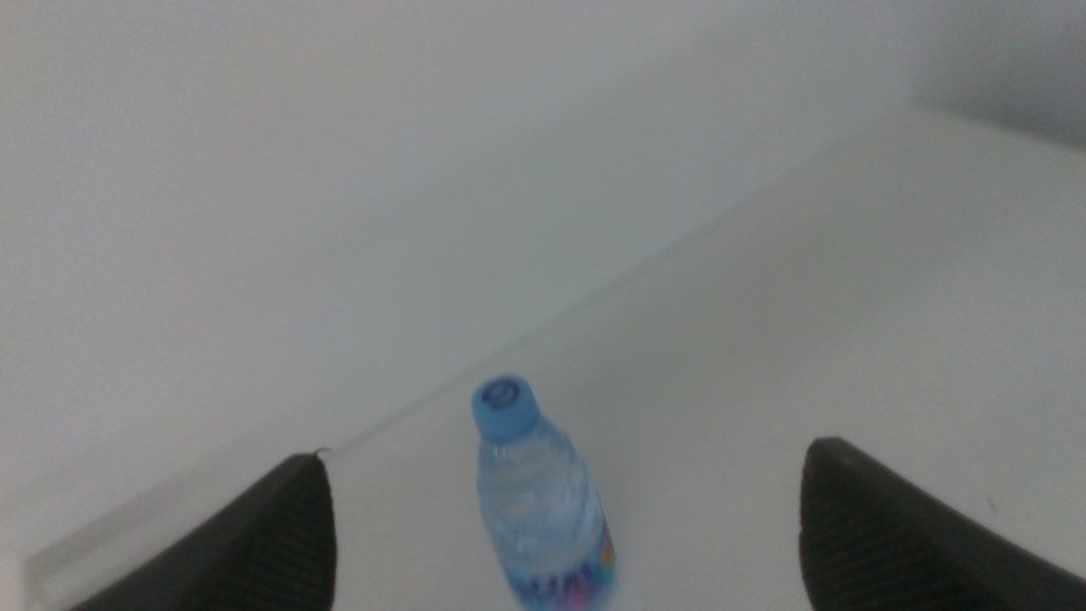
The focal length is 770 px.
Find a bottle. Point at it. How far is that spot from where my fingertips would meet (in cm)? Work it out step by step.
Where the fingertips would meet: at (569, 505), depth ≈ 11.9 cm
Bottle: at (540, 508), depth ≈ 37.6 cm
Ahead = object depth - fingertip depth = 37.6 - 11.9 = 25.7 cm
Right of the fingertips ≈ -0.6 cm
Down from the fingertips ≈ 6.8 cm
Distance = √(ahead² + right² + down²) = √(25.7² + (-0.6)² + 6.8²) = 26.6 cm
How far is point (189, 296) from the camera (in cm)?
49.4
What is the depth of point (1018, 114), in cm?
90.2
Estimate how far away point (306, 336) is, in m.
0.553
